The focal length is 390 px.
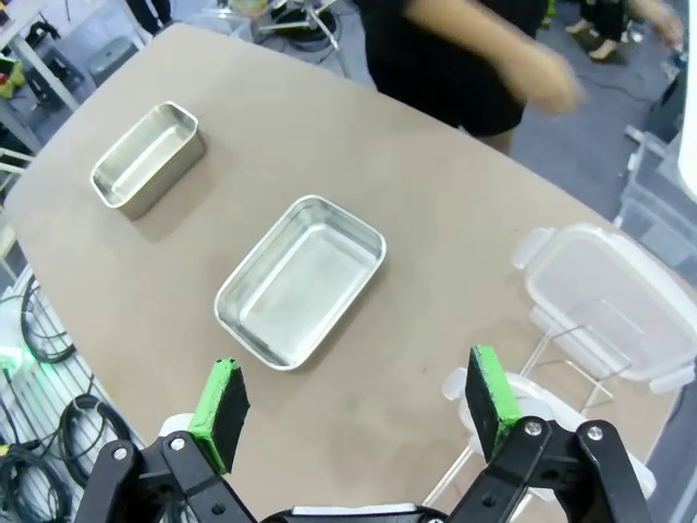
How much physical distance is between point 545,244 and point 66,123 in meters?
0.938

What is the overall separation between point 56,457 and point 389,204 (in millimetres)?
757

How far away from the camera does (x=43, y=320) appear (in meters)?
0.661

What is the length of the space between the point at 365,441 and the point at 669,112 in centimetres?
192.8

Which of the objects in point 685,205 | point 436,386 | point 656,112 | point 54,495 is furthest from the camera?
point 656,112

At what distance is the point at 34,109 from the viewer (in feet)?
6.931

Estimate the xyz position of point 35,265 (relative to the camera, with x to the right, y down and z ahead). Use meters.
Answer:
(-0.562, -0.010, 0.558)

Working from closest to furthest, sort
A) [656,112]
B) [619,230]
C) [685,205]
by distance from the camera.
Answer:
[619,230] → [685,205] → [656,112]

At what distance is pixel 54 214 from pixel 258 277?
1.507 ft

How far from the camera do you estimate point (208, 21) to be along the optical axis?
6.459 feet

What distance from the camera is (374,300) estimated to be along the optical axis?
1.507ft

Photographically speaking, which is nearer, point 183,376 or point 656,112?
point 183,376

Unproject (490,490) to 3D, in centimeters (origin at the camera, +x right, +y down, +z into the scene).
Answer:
(3.0, 4.6, 7.0)

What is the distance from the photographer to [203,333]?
1.545ft

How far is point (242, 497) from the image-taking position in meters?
0.394

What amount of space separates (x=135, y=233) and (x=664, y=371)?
0.707 meters

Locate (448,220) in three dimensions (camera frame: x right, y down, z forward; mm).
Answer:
(124, -63, 484)

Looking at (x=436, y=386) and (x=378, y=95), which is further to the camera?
(x=378, y=95)

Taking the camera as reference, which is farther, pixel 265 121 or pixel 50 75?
pixel 50 75

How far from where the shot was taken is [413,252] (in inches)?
18.70

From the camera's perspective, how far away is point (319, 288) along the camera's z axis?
0.473m

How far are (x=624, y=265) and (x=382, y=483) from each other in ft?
1.053

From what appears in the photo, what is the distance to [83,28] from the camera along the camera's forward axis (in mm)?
2501
